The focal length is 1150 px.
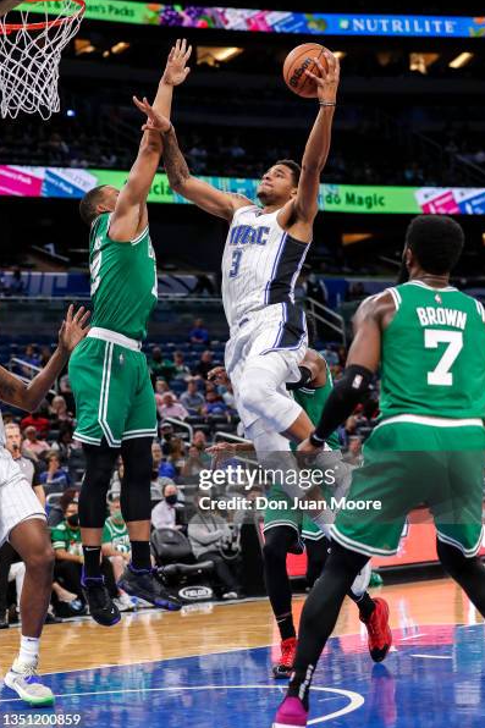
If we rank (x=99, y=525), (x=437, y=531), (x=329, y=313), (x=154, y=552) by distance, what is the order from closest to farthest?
(x=437, y=531)
(x=99, y=525)
(x=154, y=552)
(x=329, y=313)

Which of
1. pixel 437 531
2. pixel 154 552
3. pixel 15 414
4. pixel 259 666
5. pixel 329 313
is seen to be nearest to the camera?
pixel 437 531

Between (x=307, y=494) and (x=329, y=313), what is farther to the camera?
(x=329, y=313)

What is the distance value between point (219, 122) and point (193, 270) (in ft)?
17.4

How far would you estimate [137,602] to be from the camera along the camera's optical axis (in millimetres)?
13760

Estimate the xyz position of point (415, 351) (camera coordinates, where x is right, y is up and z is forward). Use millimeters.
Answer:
(837, 62, 5559)

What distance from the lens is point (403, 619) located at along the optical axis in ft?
38.9

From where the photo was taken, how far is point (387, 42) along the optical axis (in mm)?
38304

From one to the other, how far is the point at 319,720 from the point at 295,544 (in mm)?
2041

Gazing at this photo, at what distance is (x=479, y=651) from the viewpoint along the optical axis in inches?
361

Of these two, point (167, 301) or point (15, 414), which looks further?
point (167, 301)

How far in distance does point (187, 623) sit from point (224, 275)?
5.84 meters

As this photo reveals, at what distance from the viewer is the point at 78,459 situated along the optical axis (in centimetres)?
1817

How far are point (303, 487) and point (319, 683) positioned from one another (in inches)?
55.5

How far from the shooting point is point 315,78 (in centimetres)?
690

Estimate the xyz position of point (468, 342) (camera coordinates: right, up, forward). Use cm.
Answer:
(111, 10, 565)

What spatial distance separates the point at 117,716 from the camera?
6935 millimetres

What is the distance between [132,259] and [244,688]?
2.99m

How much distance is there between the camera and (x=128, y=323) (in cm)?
746

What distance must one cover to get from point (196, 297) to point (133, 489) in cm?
2371

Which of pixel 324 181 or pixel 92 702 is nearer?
pixel 92 702

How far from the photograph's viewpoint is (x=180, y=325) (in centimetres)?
2958

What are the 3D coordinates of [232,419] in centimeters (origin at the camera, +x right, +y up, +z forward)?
(-18, -105, 2177)
